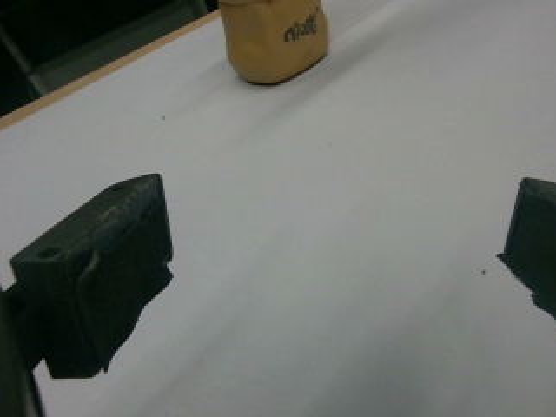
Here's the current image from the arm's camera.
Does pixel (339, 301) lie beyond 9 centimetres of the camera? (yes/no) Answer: yes
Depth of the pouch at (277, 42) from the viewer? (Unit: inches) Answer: ~10.7 inches
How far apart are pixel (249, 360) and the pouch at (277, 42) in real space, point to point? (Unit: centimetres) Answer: ~22.0 centimetres
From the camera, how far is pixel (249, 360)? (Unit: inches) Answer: ~5.5 inches
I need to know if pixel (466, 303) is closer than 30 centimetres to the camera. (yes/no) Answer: yes
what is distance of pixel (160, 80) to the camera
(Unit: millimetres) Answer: ~359 millimetres
